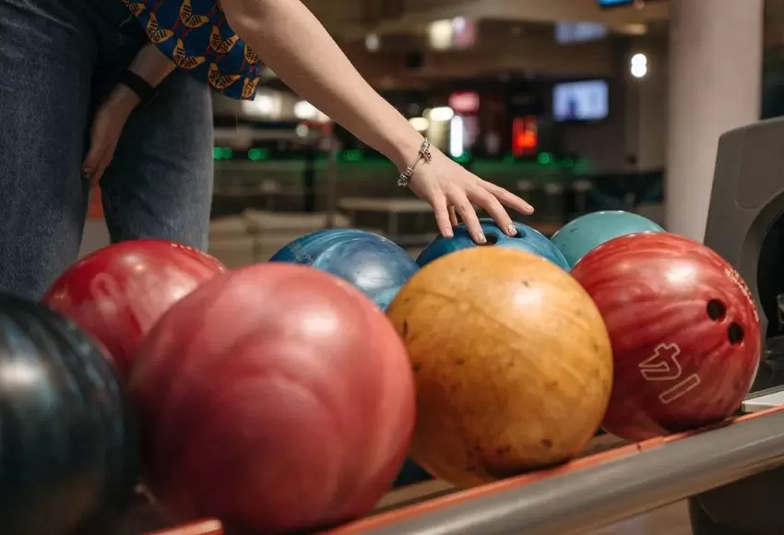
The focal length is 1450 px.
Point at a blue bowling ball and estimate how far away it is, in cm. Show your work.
Pixel: (494, 239)
Edge pixels: (424, 248), (552, 243)
Apparent size = √((552 - 424)² + (248 - 243)²) = 128 px
Actual size ≈ 15.7 cm
Depth = focal length · actual size / apparent size = 1450 · 15.7 / 128 = 177.9 cm
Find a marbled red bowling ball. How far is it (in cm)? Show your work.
Pixel: (671, 333)
Edge pixels: (646, 233), (695, 427)
Apparent size = √((695 - 646)² + (427 - 233)²) = 200 px
Actual size ≈ 22.0 cm
Depth = focal length · actual size / apparent size = 1450 · 22.0 / 200 = 159.5 cm
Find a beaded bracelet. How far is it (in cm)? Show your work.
Pixel: (413, 165)
Edge pixels: (399, 185), (429, 141)
Apparent size = √((429 - 399)² + (185 - 141)²) = 53 px
Actual size ≈ 6.3 cm
Depth = focal length · actual size / apparent size = 1450 · 6.3 / 53 = 172.4 cm
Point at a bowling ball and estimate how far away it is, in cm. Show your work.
Pixel: (502, 363)
Edge pixels: (485, 247), (516, 472)
Apparent size = √((516 - 485)² + (472 - 247)²) = 227 px
Actual size ≈ 22.7 cm
Depth = focal length · actual size / apparent size = 1450 · 22.7 / 227 = 145.0 cm
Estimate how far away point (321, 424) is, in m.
1.284
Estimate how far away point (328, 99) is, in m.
1.669
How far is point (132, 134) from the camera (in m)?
1.905
